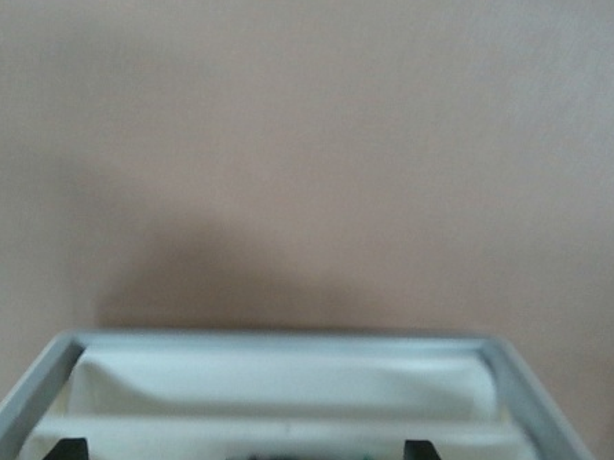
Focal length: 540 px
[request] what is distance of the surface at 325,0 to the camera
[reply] Estimated at 11.1 inches.
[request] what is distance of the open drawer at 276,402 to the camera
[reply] Estimated at 13.1 inches.
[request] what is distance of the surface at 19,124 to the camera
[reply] Estimated at 11.9 inches.
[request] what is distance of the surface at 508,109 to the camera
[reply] Estimated at 11.7 inches.
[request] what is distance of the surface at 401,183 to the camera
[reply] Estimated at 12.2 inches.
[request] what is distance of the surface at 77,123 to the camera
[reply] Estimated at 11.9 inches.
